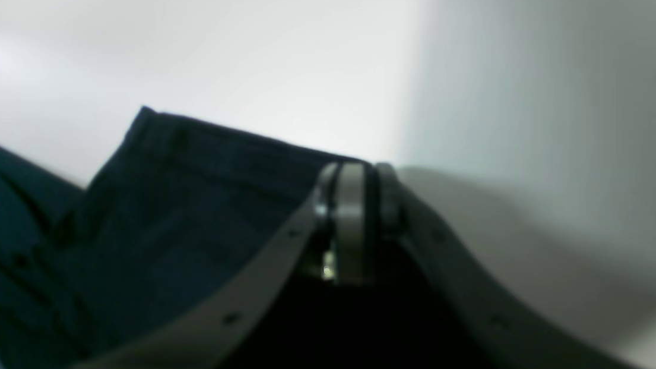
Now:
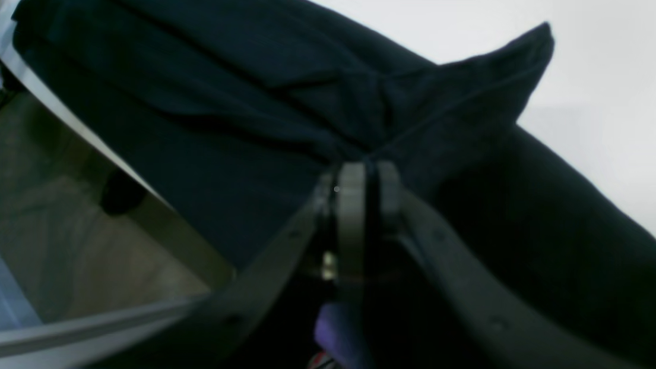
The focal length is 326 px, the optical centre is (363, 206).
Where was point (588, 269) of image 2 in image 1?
out of view
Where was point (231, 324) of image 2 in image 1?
on the gripper
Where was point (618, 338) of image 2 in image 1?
out of view
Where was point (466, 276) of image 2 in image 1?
on the gripper
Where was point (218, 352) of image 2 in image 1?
on the gripper
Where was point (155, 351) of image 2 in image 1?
on the gripper
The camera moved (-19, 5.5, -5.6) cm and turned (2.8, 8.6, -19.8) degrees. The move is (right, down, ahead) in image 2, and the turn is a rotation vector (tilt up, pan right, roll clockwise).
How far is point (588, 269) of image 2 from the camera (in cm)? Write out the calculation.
Same point in image 1: out of view, so can't triangulate
Estimated depth ≈ 15.9 cm
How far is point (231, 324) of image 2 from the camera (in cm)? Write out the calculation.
Same point in image 1: it moves with the camera, so can't triangulate
Estimated depth ≈ 5.6 cm
